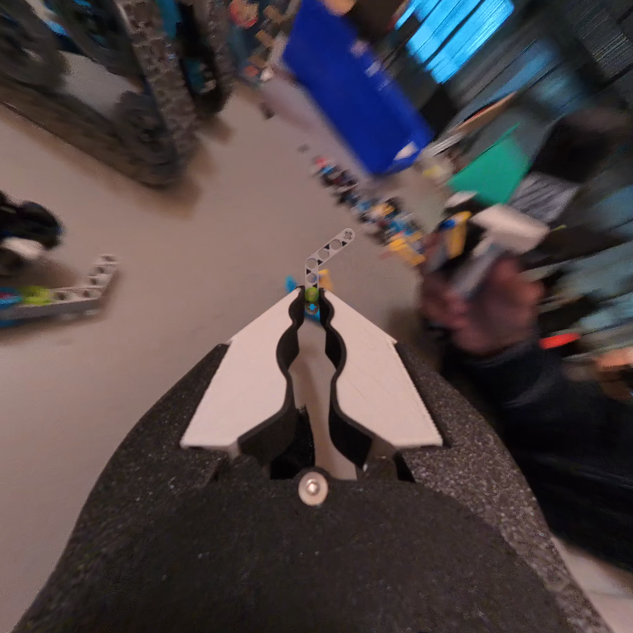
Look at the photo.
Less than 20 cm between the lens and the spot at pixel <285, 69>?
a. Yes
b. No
b
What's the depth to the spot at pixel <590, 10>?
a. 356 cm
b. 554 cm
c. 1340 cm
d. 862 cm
a
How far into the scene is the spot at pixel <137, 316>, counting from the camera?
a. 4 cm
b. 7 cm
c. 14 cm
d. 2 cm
c
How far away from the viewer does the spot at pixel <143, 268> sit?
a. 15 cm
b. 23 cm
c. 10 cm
a
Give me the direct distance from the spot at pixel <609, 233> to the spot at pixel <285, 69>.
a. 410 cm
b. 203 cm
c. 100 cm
c
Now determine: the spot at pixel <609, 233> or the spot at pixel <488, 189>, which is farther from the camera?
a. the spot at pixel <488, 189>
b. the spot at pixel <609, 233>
a
